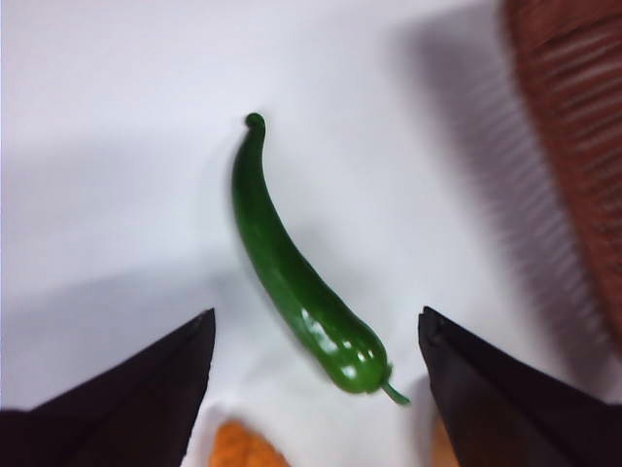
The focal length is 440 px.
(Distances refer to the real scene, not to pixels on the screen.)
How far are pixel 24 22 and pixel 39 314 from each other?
0.152 metres

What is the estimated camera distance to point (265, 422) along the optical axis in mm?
222

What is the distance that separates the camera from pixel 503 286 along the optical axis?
0.294 meters

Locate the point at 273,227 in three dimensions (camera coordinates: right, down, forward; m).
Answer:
(-0.023, -0.004, 0.222)

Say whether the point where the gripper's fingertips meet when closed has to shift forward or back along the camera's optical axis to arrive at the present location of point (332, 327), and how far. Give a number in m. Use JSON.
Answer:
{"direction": "forward", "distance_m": 0.073}

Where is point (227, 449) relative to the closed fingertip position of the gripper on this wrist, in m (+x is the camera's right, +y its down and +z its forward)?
(-0.041, 0.071, 0.068)

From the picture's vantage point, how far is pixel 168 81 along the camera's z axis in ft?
0.819

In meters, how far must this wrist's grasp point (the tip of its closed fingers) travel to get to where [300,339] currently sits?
0.081

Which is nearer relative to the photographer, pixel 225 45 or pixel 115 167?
pixel 115 167

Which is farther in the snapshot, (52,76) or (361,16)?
(361,16)

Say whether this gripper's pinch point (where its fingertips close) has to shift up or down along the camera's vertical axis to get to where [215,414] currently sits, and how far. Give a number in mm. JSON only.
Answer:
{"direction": "down", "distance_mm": 60}

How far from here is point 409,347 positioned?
0.854ft

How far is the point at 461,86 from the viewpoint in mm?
324

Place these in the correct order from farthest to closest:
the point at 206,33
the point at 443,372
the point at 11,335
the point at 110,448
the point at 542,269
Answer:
the point at 542,269
the point at 206,33
the point at 11,335
the point at 443,372
the point at 110,448

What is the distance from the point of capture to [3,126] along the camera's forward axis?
212mm

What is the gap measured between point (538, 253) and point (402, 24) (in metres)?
0.191

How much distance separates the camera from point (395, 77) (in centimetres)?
30.9

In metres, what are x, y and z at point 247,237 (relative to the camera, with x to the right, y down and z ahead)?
(-0.036, 0.002, 0.222)

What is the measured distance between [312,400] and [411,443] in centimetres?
6.3

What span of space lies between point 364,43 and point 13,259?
0.248 meters

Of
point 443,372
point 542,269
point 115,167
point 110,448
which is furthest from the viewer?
point 542,269

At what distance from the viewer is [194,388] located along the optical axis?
113 mm

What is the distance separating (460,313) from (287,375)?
0.385 ft

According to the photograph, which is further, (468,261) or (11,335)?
(468,261)

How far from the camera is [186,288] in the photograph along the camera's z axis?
22.4 cm

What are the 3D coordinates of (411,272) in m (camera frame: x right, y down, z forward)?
(0.058, 0.024, 0.274)

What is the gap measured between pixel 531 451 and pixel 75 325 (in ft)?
0.635
